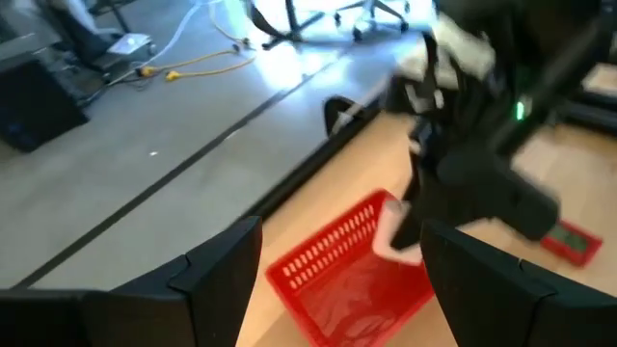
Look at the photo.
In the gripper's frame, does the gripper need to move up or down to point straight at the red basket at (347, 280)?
down
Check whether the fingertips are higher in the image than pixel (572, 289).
yes
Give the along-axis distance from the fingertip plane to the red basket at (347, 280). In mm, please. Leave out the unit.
176
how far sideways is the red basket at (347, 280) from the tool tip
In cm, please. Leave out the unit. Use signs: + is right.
2.7
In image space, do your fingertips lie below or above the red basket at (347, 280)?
above
